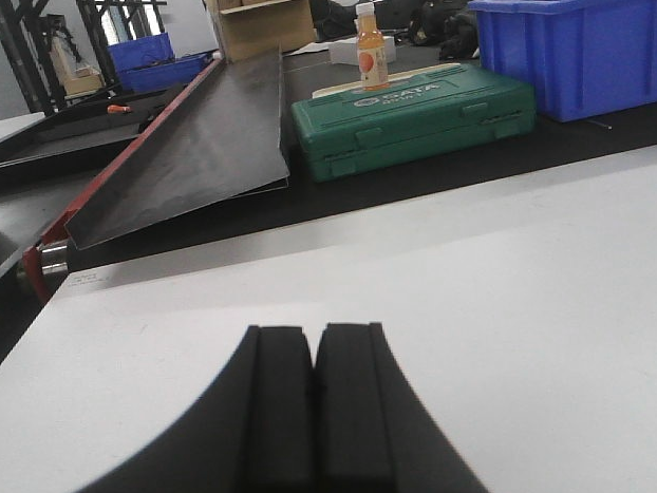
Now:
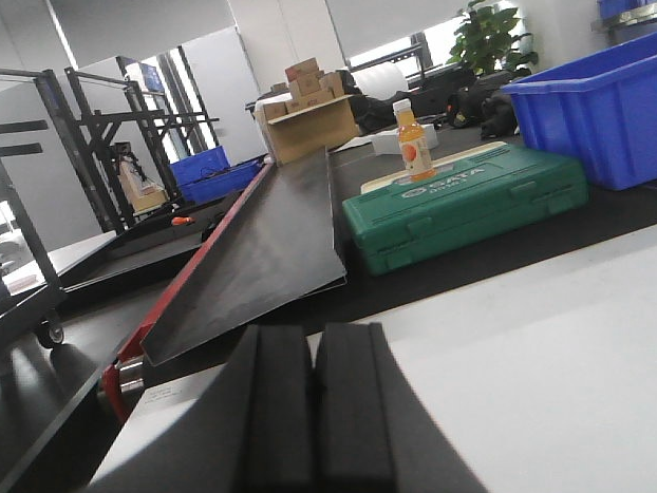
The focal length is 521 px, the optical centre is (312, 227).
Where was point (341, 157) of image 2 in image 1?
[295, 62]
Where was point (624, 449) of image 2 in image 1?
[531, 357]
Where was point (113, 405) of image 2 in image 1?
[34, 287]
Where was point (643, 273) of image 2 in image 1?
[573, 203]
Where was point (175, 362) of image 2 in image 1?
[102, 248]
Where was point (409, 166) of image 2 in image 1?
[364, 77]
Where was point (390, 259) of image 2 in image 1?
[334, 166]
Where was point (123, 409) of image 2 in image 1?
[44, 290]
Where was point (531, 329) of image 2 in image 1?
[461, 245]
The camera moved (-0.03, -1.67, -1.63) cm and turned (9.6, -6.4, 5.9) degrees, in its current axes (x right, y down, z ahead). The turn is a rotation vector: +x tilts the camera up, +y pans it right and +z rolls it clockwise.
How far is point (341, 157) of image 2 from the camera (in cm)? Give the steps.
Same point in image 1: (295, 62)
Lens distortion: small
Corrected for the turn = (295, 62) rotated by (-9.6, 6.4, -5.9) degrees = (341, 153)
Shift in y = 153 - 157 = -4 px, too small to triangulate
Depth: about 228.1 cm
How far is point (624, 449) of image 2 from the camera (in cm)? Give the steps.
Same point in image 1: (531, 357)
Lens distortion: small
Corrected for the turn = (531, 357) rotated by (-9.6, 6.4, -5.9) degrees = (637, 436)
Shift in x = 637 - 624 = 13 px
Pixels from centre = 637 - 312 = 325 px
Depth = (focal length * move right - pixels from centre * move ahead) / shift = (521 * (-0.03) - 325 * (-1.63)) / 13 = (-15.63 - (-529.75)) / 13 = 514.12 / 13 = 39.5 cm
